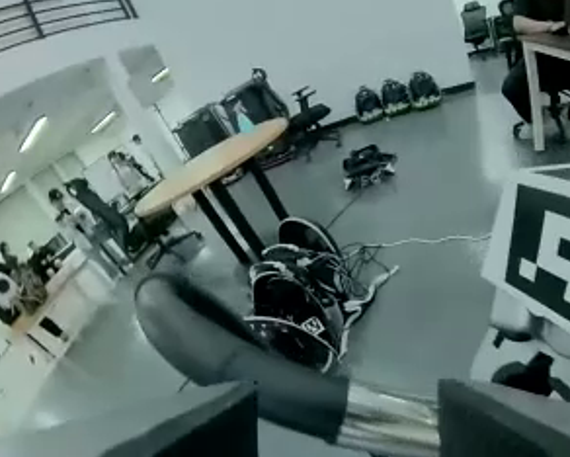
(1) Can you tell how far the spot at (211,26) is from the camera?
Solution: 375.1 cm
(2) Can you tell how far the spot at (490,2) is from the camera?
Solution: 403.5 cm
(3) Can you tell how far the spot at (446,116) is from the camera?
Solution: 270.4 cm
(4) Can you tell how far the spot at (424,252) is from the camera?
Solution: 135.5 cm
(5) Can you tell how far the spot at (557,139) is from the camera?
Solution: 149.5 cm
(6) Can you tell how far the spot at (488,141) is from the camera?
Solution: 190.3 cm
